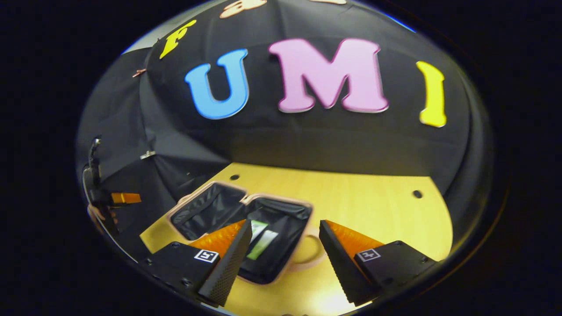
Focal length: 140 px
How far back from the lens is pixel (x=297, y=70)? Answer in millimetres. Its depth is about 346 millimetres.
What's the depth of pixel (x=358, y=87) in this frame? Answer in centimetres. The depth is 32.9 centimetres.
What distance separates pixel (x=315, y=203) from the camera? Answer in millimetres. About 476 millimetres.
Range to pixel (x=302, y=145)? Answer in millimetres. The camera is 553 millimetres from pixel (x=302, y=145).
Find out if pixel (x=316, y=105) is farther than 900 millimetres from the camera no
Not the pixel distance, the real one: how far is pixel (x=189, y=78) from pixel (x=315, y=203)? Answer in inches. Around 31.4 inches.
